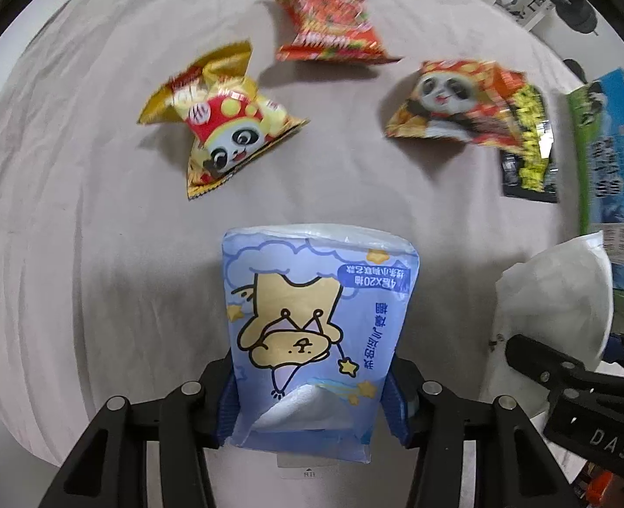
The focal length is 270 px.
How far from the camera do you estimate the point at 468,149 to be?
151 mm

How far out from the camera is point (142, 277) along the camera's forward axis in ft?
0.481

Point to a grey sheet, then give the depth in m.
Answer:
(89,231), 0.147 m

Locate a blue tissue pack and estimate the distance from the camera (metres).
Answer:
(314, 318), 0.083 metres

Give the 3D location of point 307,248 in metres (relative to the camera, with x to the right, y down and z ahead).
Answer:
(-0.001, -0.002, 0.081)

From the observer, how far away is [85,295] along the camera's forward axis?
14.3 centimetres

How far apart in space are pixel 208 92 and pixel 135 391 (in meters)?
0.197

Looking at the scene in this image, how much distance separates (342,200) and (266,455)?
16.5 cm

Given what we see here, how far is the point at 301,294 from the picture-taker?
0.082 m

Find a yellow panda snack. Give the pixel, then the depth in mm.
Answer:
[220, 122], 129 mm

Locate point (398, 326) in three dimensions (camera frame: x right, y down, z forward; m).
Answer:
(0.029, 0.024, 0.084)

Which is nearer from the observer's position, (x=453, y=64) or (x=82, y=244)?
(x=453, y=64)

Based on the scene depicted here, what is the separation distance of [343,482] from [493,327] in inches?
5.76

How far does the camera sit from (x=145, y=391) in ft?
0.456

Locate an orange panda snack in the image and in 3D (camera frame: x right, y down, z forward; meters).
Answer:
(451,100), at (0.083, -0.092, 0.124)

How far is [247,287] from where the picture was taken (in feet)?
0.268

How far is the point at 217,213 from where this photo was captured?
0.151 m

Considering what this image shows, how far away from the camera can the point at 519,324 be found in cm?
11.2

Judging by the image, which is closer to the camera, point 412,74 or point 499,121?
point 499,121

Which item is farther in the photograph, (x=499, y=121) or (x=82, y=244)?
(x=82, y=244)

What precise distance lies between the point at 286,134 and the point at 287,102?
0.085 ft

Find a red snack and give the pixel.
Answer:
[330, 22]
